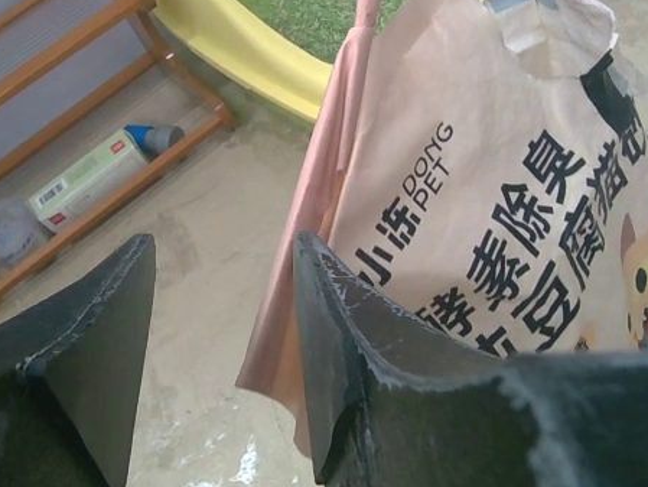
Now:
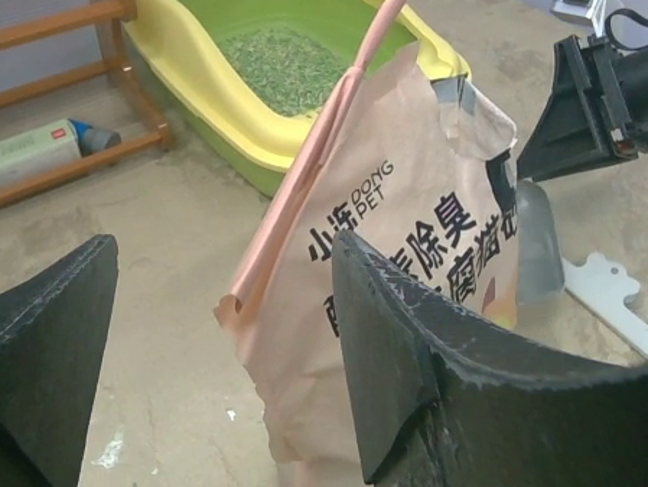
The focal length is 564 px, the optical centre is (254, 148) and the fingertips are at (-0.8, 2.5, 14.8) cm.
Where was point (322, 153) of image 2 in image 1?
[339, 155]
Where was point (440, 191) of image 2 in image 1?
[526, 136]
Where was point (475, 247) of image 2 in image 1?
[590, 193]
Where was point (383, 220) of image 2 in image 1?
[454, 201]
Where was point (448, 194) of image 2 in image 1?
[537, 136]
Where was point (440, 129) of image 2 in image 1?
[509, 52]
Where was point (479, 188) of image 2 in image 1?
[580, 114]
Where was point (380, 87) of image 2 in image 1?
[406, 34]
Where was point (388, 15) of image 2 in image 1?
out of view
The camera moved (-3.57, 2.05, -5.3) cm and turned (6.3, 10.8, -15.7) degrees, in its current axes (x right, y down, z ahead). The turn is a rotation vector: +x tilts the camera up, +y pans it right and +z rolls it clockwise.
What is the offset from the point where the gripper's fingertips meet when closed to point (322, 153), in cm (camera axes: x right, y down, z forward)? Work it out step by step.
In image 1: (339, 155)
Lens distortion: small
Corrected for the turn = (339, 155) rotated by (-6.3, -10.8, 15.7) degrees = (220, 225)
Shift in x = 220 − 322 = -102 px
Pixels from centre = 220 − 254 = -34 px
Depth = (focal length × move right − pixels from centre × move ahead) / shift = (564 × (-3.57) − (-34) × (-5.3)) / (-102) = (-2013.48 − 180.2) / (-102) = -2193.68 / (-102) = 21.5 cm
Right of the camera = (x − centre x) × depth / focal length = (322 − 254) × 21.5 / 564 = 2.6 cm
Down from the camera = (y − centre y) × depth / focal length = (153 − 148) × 21.5 / 564 = 0.2 cm
From the fingertips = (right, down, depth) − fingertips = (2.6, 0.2, 21.5) − (-0.8, 2.5, 14.8) = (3.4, -2.3, 6.7) cm
If I closed now, would that point be between the fingertips? no
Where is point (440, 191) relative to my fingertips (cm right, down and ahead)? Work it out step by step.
In image 1: (526, 136)
Lens distortion: small
Corrected for the turn = (526, 136) rotated by (-6.3, -10.8, 15.7) degrees = (393, 252)
Shift in y = 252 − 191 = 61 px
Pixels from centre = 252 − 148 = 104 px
Depth = (focal length × move down − pixels from centre × move ahead) / shift = (564 × 2.05 − 104 × (-5.3)) / 61 = (1156.2 − (-551.2)) / 61 = 1707.4 / 61 = 28.0 cm
Right of the camera = (x − centre x) × depth / focal length = (440 − 254) × 28.0 / 564 = 9.2 cm
Down from the camera = (y − centre y) × depth / focal length = (191 − 148) × 28.0 / 564 = 2.1 cm
From the fingertips = (right, down, depth) − fingertips = (9.2, 2.1, 28.0) − (-0.8, 2.5, 14.8) = (10.0, -0.4, 13.2) cm
If I closed now, would that point be between the fingertips? no
